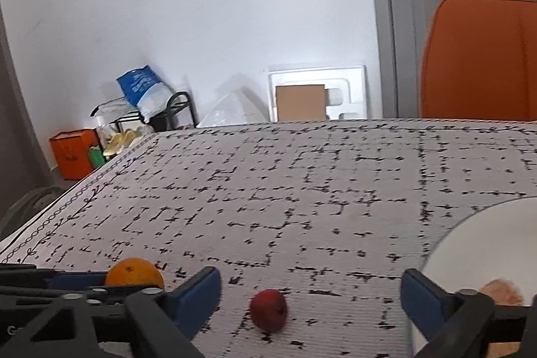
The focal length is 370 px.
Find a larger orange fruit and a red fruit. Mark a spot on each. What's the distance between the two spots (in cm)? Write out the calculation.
Larger orange fruit: at (133, 269), depth ≈ 20.6 cm
Red fruit: at (267, 305), depth ≈ 20.4 cm
Difference across the image ≈ 8.7 cm
Depth difference = 20.6 − 20.4 = 0.2 cm
Straight-line distance = √(difference across the image² + depth difference²) = √(8.7² + 0.2²) = 8.7 cm
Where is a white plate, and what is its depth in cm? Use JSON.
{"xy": [523, 241], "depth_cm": 21.0}
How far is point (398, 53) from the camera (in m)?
1.54
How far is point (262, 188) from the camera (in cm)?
35.4
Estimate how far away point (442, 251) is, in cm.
19.5
